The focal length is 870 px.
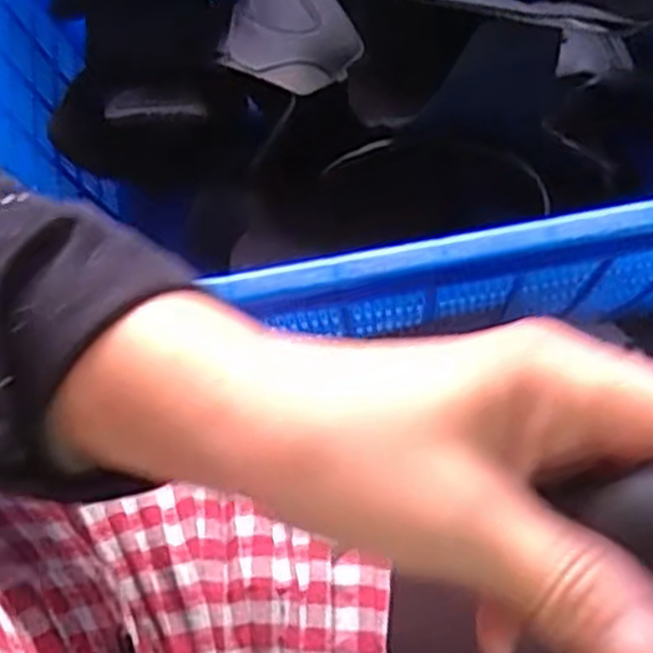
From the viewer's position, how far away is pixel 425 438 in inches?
7.95

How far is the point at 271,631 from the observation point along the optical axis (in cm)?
36.3

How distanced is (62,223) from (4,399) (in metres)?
0.05

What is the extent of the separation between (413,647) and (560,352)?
0.20 metres

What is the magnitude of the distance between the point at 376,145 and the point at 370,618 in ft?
1.42

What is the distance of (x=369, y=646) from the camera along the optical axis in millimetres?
360

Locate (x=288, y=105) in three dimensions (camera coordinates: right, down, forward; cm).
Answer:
(-3.1, -18.0, 70.1)

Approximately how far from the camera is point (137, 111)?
0.76 meters

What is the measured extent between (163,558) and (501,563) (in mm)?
206

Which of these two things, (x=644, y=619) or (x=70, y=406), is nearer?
(x=644, y=619)

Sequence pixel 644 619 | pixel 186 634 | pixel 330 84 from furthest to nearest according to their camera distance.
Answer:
1. pixel 330 84
2. pixel 186 634
3. pixel 644 619

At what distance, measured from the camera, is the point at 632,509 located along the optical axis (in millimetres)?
196

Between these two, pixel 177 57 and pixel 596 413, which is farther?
pixel 177 57

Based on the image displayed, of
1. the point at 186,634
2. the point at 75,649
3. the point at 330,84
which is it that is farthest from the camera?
the point at 330,84

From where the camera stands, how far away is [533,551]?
0.20 m

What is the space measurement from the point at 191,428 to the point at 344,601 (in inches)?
6.72

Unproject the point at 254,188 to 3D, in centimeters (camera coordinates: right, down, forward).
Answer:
(-6.1, -11.7, 73.6)

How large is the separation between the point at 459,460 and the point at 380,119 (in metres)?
0.54

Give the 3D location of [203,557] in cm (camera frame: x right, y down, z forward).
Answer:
(-5.2, 9.7, 37.3)

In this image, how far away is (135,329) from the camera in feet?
0.79

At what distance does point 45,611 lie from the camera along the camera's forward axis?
289 mm

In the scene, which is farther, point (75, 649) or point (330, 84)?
point (330, 84)

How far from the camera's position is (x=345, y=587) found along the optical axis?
0.37 metres
